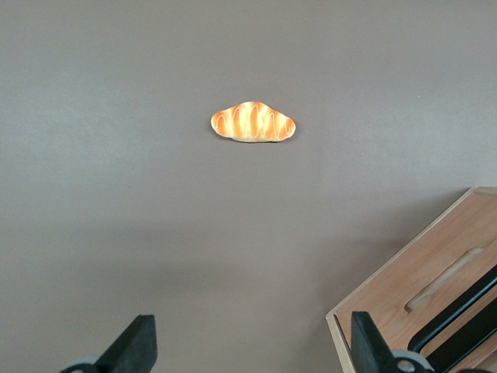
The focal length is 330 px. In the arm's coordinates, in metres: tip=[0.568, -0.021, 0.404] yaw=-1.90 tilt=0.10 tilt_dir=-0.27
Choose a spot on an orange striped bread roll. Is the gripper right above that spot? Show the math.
Orange striped bread roll: pixel (254, 122)
Where the gripper would land: (269, 211)
Error right in the picture ≈ -0.022 m
Error up in the picture ≈ 0.147 m
Picture right, in the arm's axes = (cos(yaw), sin(yaw)) = (cos(-1.90), sin(-1.90)) = (-0.323, -0.946)
Picture up, in the arm's axes = (-sin(yaw), cos(yaw)) = (0.946, -0.323)
Move = error right * picture right + error up * picture up = -0.022 * (-0.323, -0.946) + 0.147 * (0.946, -0.323) = (0.146, -0.027) m
Target = tip + move = (0.568, -0.021) + (0.146, -0.027) = (0.714, -0.048) m
Distance to move = sqrt(0.146^2 + (-0.027)^2) = 0.148 m
Lined up (within 0.02 m)? 0.148 >= 0.02, so no
